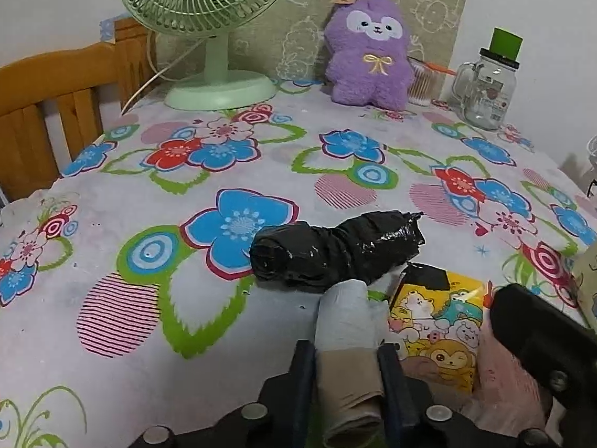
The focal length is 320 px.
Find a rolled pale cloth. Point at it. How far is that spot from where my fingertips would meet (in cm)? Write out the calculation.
Where the fingertips would meet: pixel (341, 351), depth ≈ 13.1 cm
Rolled pale cloth: pixel (344, 315), depth ≈ 13.1 cm
Forward = object depth − fingertip depth = 13.1 − 13.1 = 0.0 cm
Right of the fingertips ≈ 0.1 cm
Down from the fingertips ≈ -1.5 cm
Total distance = √(forward² + right² + down²) = √(0.0² + 0.1² + (-1.5)²) = 1.5 cm
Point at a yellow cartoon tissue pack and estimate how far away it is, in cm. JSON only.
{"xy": [438, 320], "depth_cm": 15.3}
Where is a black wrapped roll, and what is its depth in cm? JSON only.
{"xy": [334, 249], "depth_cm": 17.1}
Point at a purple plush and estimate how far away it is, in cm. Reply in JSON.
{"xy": [370, 53], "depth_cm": 39.8}
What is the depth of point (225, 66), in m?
0.39
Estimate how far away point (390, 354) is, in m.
0.11
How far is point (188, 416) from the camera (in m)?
0.12
